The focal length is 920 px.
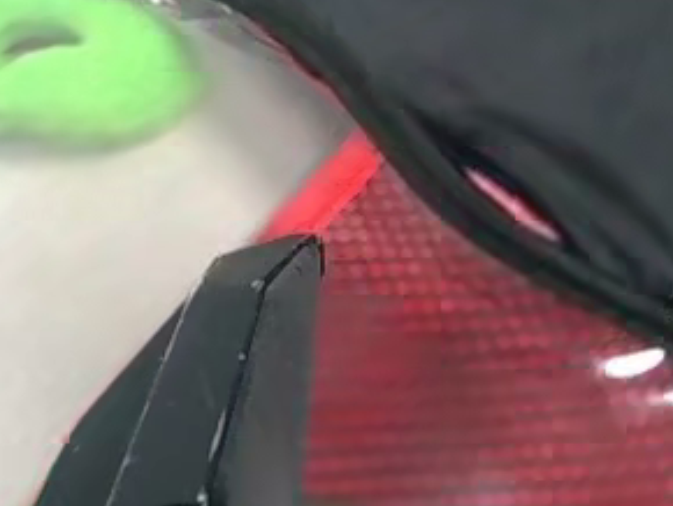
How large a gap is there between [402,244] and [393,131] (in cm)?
2.6

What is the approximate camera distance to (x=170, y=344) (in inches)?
3.02

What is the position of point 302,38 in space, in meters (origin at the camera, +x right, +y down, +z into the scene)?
(-0.007, -0.047, 0.198)

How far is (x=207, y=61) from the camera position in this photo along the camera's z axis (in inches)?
8.28

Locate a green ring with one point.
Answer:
(49,54)

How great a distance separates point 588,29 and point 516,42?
19mm

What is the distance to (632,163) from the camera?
186 mm

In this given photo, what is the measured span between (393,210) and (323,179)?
0.062 ft

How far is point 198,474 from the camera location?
0.209ft

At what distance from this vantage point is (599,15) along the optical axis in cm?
21.6

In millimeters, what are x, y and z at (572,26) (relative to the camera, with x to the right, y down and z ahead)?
(57, -55, 214)

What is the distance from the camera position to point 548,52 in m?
0.209

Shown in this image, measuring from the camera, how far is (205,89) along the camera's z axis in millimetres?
206

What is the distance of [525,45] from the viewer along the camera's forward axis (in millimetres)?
210
